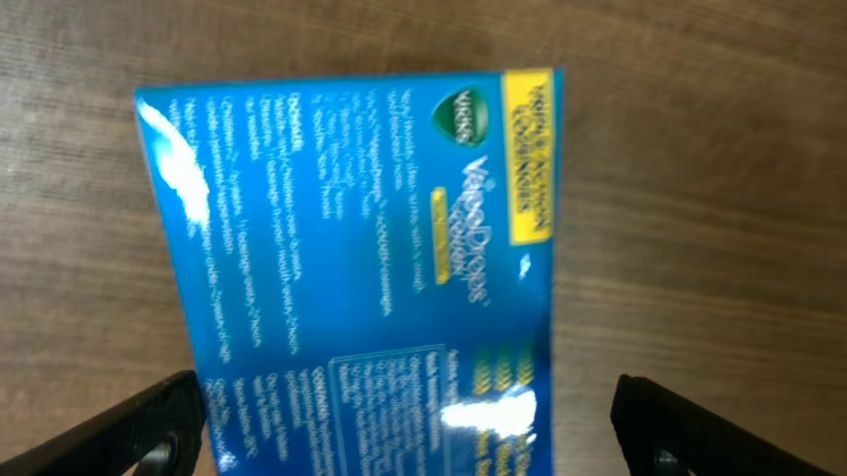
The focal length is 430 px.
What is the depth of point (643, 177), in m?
0.130
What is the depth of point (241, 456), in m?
0.090
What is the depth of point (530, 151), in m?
0.088
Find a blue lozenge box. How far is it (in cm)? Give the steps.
Pixel: (354, 189)
Edges: (175, 272), (551, 272)
Span in pixels = 551 - 175 = 376 px
True span: about 7.6 cm
Distance = focal length * true span / span in pixels = 430 * 7.6 / 376 = 8.7 cm
